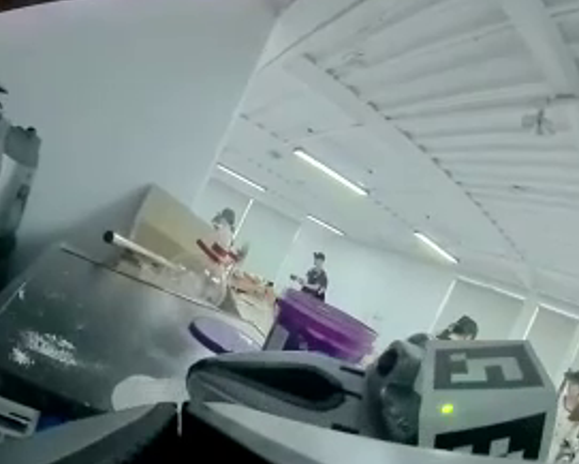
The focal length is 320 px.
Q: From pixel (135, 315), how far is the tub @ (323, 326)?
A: 0.31 m
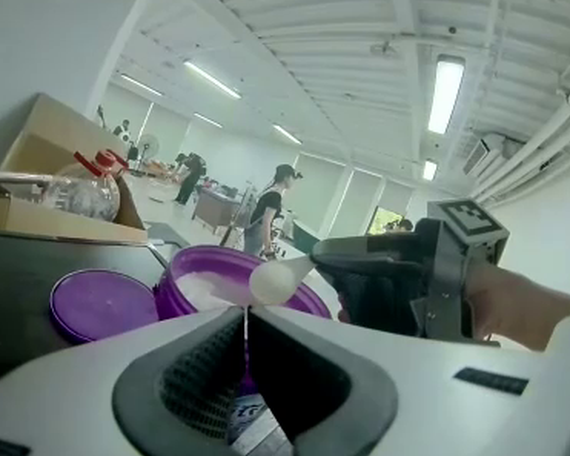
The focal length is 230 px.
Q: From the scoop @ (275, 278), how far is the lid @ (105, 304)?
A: 0.25 m
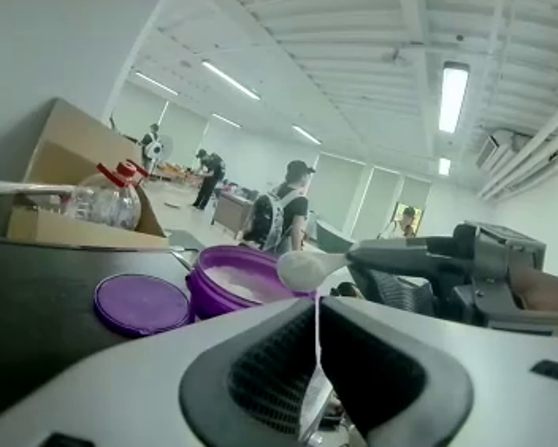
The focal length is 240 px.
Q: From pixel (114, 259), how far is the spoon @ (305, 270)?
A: 0.48 m
